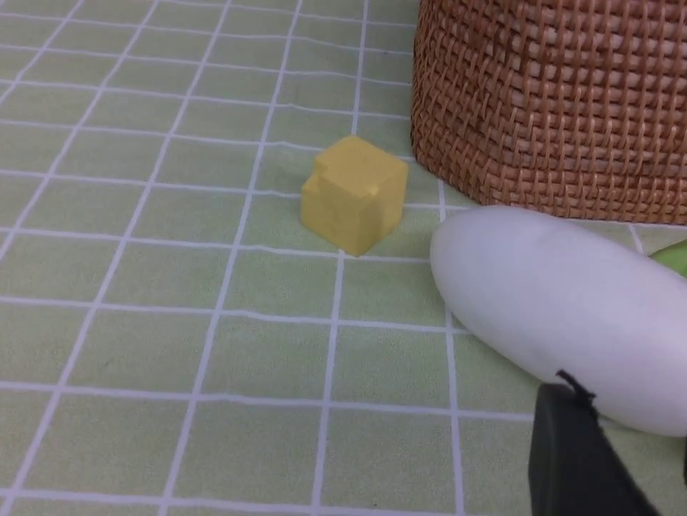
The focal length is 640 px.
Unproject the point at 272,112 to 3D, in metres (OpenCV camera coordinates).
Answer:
(-0.040, -0.082, 0.367)

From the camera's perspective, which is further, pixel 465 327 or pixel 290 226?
pixel 290 226

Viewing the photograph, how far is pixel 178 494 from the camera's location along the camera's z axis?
20.9 cm

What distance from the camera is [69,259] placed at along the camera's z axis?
280mm

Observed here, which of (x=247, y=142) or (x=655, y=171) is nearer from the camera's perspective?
(x=655, y=171)

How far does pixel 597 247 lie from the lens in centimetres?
21.8

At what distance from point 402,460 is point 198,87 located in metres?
0.26

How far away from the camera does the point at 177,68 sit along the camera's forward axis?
395 millimetres

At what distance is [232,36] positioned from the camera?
42.7 cm

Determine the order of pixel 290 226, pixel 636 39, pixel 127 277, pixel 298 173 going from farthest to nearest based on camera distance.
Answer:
pixel 298 173
pixel 290 226
pixel 127 277
pixel 636 39

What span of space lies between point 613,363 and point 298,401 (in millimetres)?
109

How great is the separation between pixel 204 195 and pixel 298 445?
0.14 meters

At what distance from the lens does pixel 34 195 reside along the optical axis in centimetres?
30.8

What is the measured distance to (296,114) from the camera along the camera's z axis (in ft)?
1.21

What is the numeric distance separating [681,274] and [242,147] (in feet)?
0.71

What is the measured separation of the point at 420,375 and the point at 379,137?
6.21 inches

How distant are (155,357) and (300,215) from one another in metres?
0.10

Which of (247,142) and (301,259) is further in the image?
(247,142)

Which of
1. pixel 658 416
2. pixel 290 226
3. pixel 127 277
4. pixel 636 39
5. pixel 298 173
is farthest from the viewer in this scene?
pixel 298 173

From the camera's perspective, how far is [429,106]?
1.036 ft

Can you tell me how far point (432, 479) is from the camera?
21.4 cm

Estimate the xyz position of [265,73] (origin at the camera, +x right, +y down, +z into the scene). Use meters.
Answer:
(-0.047, -0.112, 0.397)

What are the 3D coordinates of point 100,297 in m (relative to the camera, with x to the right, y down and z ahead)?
(-0.096, 0.016, 0.265)
